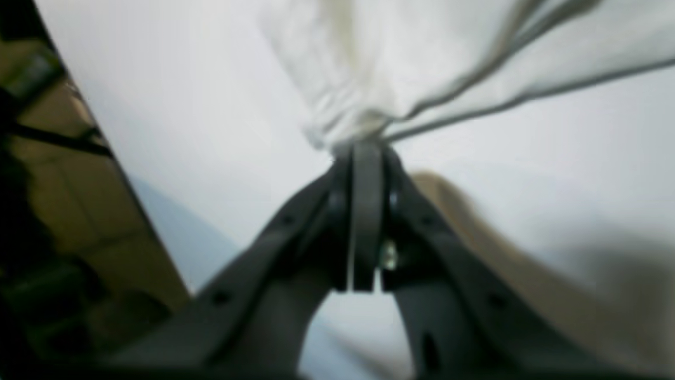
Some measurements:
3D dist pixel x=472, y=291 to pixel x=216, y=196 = 178mm
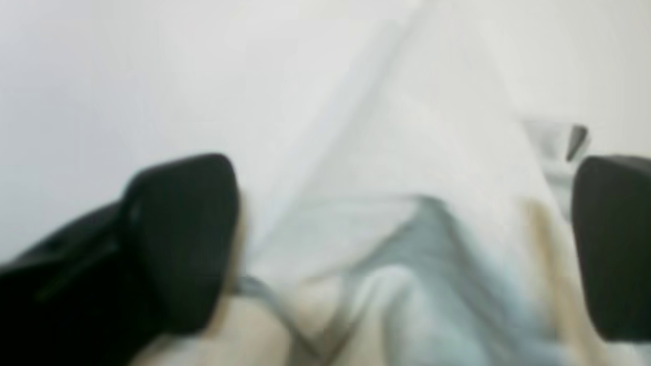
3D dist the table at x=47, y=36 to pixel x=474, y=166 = 141mm
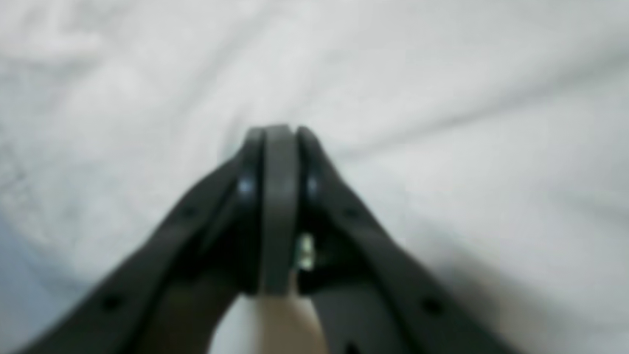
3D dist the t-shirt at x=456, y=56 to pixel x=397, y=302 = 60mm
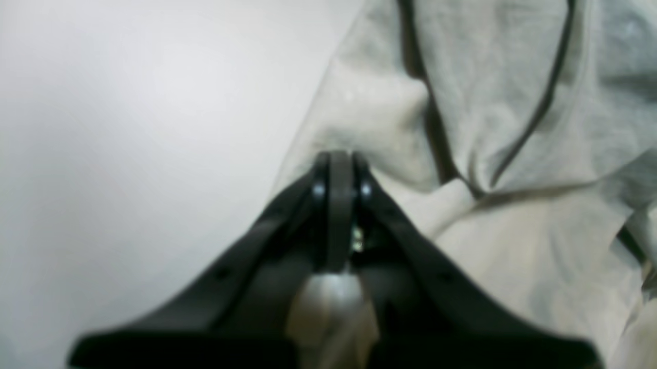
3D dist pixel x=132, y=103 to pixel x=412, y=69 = 124mm
